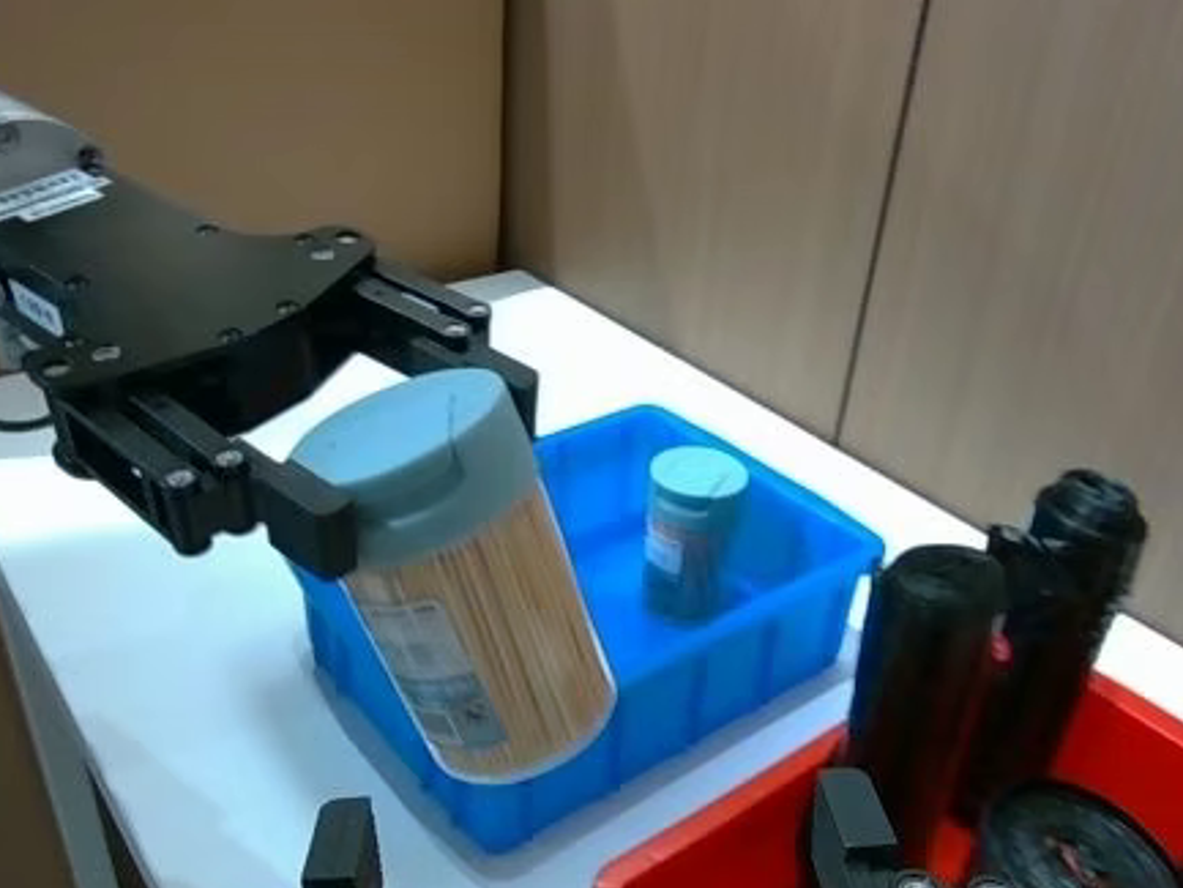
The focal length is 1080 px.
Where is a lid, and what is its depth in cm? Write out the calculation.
Pixel: (433, 452)
Edges: (351, 499), (517, 416)
Span in pixels = √((517 − 351)² + (499 − 416)²) = 186 px
Actual span ≈ 3.7 cm
Distance from the camera = focal length × actual span ÷ span in pixels = 1080 × 3.7 ÷ 186 = 21.5 cm
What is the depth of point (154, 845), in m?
0.430
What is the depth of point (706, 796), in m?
0.466
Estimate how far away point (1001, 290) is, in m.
0.608
